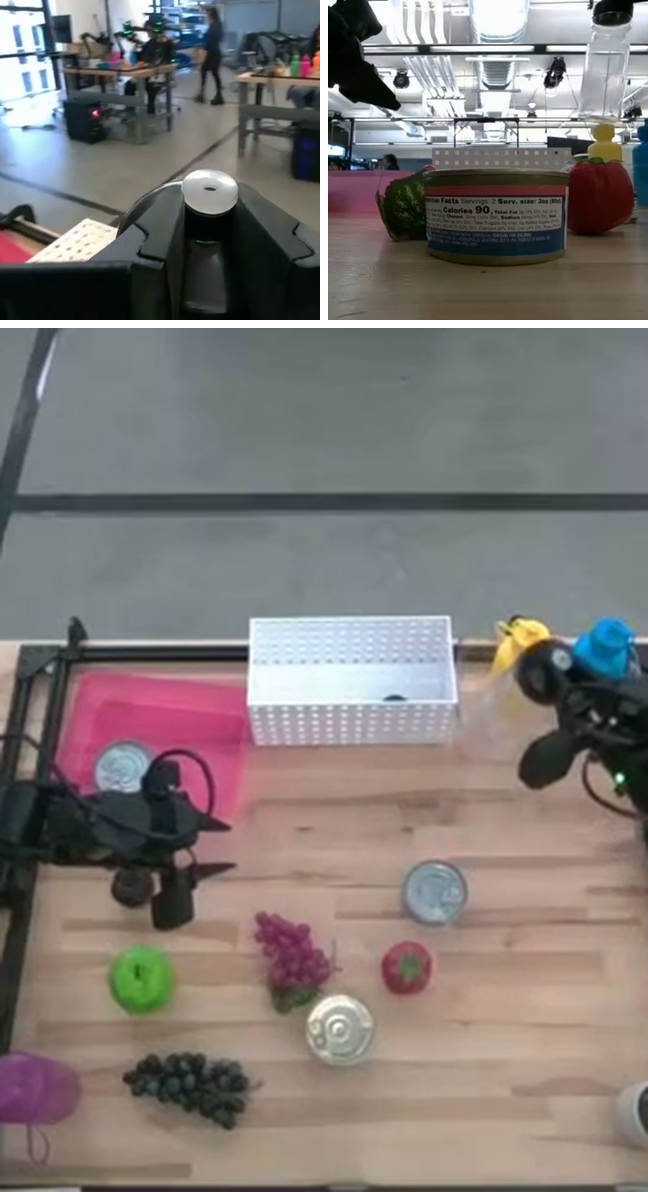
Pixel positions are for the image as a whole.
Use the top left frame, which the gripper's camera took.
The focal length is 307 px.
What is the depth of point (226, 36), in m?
5.31
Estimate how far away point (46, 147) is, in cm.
361.1
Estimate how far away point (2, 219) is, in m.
0.71
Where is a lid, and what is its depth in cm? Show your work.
Location: (209, 192)
Endpoints: (181, 189), (238, 195)
Span in pixels = √((238 - 181)² + (195 - 189)²) = 57 px
True span ≈ 1.8 cm
Distance from the camera = focal length · true span / span in pixels = 307 · 1.8 / 57 = 9.7 cm
